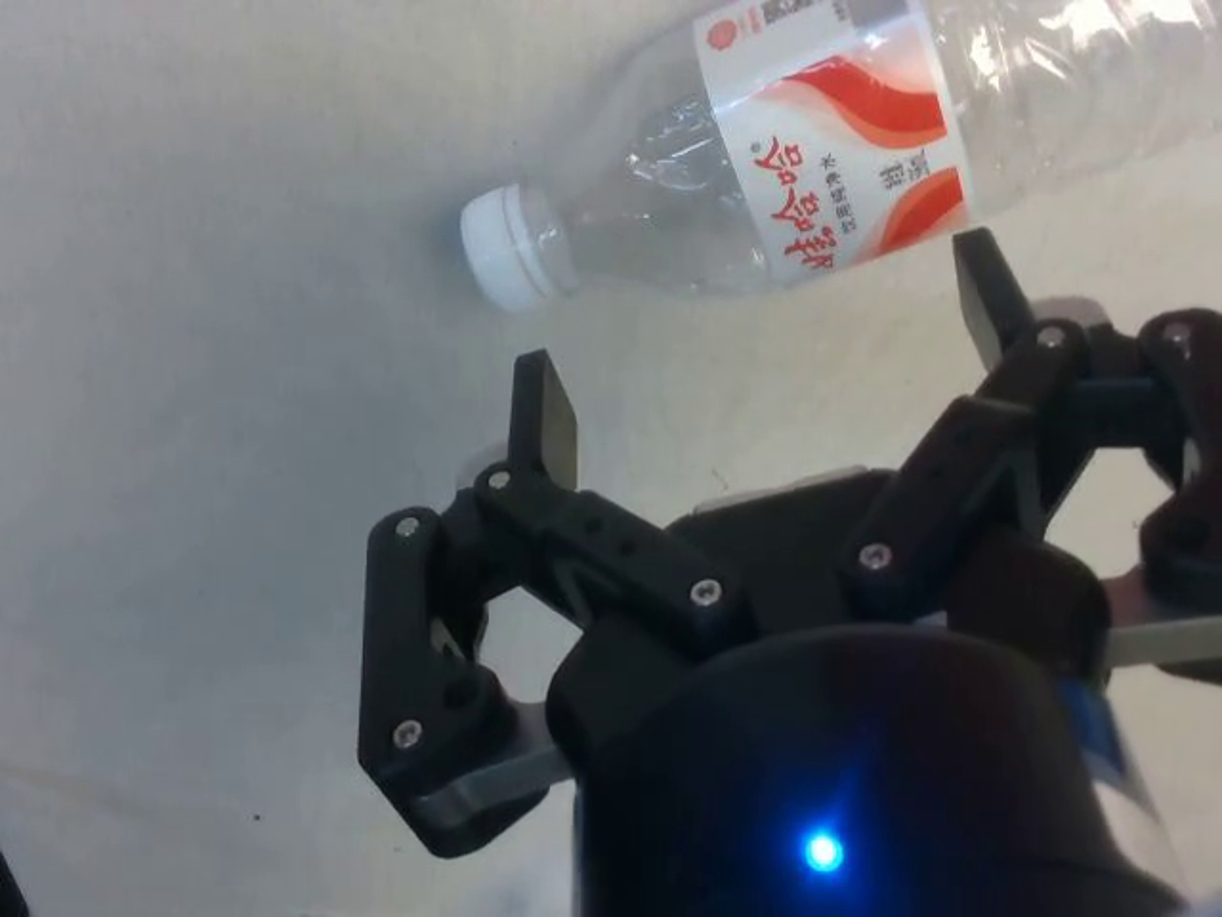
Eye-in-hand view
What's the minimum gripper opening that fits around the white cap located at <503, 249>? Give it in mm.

For the white cap located at <503, 249>, the width is 18 mm.

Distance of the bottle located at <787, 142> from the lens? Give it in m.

The bottle located at <787, 142> sits 0.26 m from the camera.

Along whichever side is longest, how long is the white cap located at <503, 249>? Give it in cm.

Taking its longest dimension, the white cap located at <503, 249> measures about 3 cm.

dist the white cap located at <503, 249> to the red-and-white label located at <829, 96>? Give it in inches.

Measured in 3D, the distance from the white cap located at <503, 249> to the red-and-white label located at <829, 96> is 3 in.

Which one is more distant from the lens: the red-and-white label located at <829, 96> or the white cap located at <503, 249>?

Of the red-and-white label located at <829, 96> and the white cap located at <503, 249>, the camera is farther from the white cap.

